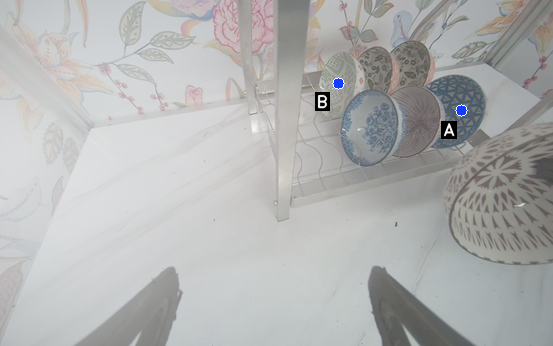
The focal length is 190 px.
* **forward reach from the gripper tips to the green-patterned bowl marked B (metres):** 0.381
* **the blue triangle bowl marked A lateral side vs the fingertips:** right
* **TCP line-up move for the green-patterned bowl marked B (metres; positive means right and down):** (0.142, -0.052)
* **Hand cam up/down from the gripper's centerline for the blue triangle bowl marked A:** up
